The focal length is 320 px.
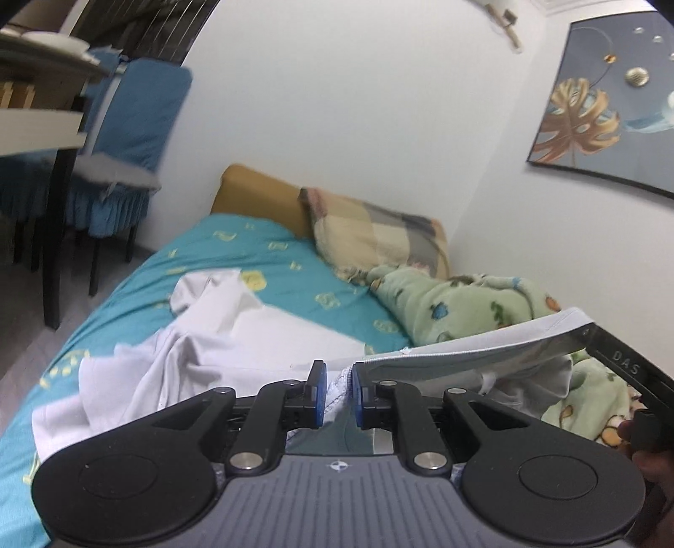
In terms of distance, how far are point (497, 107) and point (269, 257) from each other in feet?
4.655

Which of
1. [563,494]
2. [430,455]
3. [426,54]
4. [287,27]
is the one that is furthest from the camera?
[426,54]

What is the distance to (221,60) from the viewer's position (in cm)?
101.0

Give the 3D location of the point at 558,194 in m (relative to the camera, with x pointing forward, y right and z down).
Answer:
(0.959, 0.846, -0.384)

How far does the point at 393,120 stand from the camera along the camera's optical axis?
1251mm

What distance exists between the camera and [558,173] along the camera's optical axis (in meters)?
0.972

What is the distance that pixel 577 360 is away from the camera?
0.542m

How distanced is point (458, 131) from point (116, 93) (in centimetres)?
163.2

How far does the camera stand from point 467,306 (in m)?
0.719

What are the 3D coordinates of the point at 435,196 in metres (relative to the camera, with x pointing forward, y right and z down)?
(1.439, 0.463, -0.476)

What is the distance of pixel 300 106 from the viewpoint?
3.809 ft

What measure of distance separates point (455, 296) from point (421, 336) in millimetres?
133

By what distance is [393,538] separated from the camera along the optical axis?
3.9cm

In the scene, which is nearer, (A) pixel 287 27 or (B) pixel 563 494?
(B) pixel 563 494

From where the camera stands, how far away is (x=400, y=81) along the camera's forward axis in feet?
3.863

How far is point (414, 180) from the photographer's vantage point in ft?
4.549

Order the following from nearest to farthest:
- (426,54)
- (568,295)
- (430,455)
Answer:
(430,455) < (568,295) < (426,54)

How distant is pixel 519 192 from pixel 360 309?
0.926 metres

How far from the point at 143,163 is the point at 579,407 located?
165.3 cm

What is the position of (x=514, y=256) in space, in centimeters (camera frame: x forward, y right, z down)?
(113.1, 70.7, -15.2)

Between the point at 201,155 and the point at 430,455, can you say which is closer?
the point at 430,455

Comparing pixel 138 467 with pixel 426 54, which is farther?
pixel 426 54

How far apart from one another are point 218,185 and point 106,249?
65.6 centimetres
